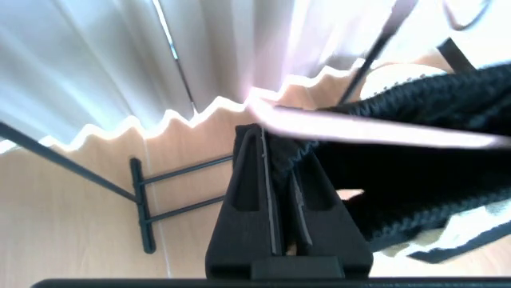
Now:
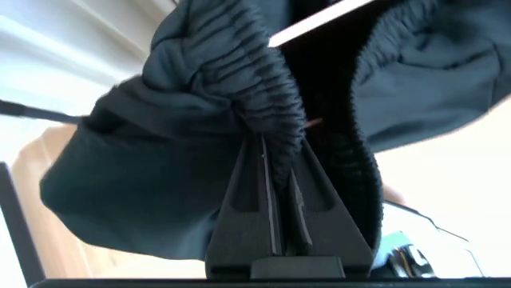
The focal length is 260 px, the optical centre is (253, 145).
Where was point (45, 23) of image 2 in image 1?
[39, 43]
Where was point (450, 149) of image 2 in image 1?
[413, 260]
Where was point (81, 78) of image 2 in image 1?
[48, 108]
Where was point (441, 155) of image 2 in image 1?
[406, 266]
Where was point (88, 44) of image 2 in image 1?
[74, 77]
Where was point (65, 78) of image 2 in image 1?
[28, 104]
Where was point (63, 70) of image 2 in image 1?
[31, 95]
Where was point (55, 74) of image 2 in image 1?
[19, 96]
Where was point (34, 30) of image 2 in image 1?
[23, 46]
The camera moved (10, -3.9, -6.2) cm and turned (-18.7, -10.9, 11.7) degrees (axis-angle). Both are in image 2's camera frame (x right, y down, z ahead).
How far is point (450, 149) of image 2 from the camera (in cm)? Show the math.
Same point in image 1: (413, 260)
Lens distortion: small
Without the rotation = (413, 260) rotated by (18.7, 10.9, -11.7) degrees = (490, 137)
Disparity in x = 490 - 450 = 40 px
Pixels from centre = 490 - 253 = 237 px
Depth = (focal length * move right - pixels from centre * move ahead) / disparity = (260 * 10 - 237 * (-6.2)) / 40 = (2600 - (-1469.4)) / 40 = 4069.4 / 40 = 101.7 cm
